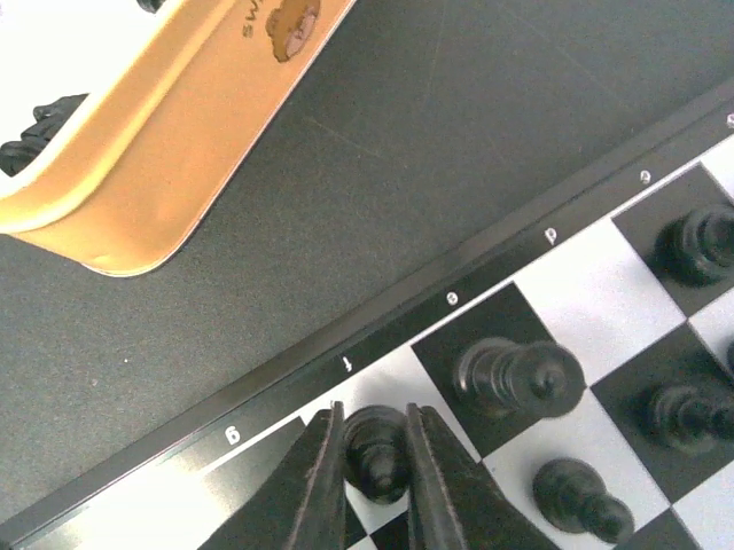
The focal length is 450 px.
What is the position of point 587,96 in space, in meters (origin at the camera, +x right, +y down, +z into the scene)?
(0.073, -0.058, 0.143)

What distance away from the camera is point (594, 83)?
0.144m

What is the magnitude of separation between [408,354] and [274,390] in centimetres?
3.4

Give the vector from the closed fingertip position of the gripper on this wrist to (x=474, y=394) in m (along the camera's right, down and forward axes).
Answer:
(0.022, -0.007, 0.004)

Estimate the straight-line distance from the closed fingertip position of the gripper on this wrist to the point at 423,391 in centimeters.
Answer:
1.9

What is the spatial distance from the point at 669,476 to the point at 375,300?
0.264 feet

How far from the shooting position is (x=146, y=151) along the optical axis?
0.326 feet

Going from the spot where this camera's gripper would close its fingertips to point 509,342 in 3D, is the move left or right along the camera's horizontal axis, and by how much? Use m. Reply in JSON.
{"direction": "right", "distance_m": 0.032}

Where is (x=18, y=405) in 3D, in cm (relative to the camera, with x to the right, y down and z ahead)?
(-9.6, 3.6, 12.4)

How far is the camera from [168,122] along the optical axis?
0.331ft

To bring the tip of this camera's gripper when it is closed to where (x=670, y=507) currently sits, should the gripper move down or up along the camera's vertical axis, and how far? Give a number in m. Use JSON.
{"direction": "down", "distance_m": 0.020}

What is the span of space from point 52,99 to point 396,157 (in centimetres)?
11.1

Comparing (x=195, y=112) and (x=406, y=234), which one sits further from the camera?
(x=406, y=234)

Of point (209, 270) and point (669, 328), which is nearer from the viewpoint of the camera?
point (669, 328)

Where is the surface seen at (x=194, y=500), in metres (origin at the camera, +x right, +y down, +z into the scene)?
(-0.039, 0.052, 0.104)

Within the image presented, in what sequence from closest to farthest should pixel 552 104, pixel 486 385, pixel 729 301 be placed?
1. pixel 486 385
2. pixel 729 301
3. pixel 552 104

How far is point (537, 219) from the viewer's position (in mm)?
118

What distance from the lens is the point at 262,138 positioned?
141 mm

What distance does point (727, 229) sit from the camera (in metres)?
0.105

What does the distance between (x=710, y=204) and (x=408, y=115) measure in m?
0.088

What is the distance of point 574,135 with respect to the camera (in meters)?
0.140

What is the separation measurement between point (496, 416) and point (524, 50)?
118 millimetres

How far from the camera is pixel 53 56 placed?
0.473 ft

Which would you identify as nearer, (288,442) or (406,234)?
(288,442)

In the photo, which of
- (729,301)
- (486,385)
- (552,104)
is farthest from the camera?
(552,104)

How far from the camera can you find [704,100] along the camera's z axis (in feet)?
0.414

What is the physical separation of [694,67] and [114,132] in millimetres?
173
